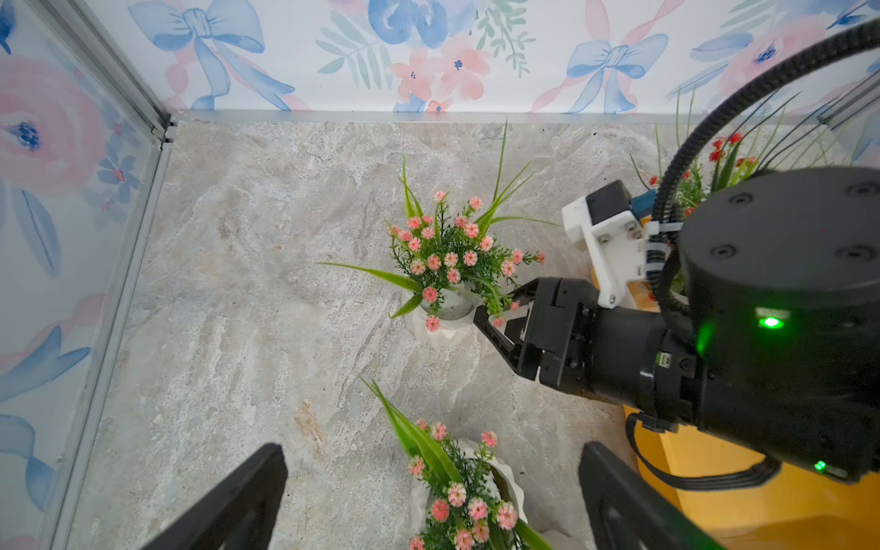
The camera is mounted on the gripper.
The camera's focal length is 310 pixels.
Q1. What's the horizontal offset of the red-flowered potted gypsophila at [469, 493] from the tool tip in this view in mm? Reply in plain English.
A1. It's 21 mm to the right.

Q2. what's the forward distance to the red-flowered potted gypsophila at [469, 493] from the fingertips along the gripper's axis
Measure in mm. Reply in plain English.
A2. About 46 mm.

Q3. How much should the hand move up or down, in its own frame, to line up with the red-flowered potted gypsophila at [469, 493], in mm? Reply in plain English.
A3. Shift 98 mm down.

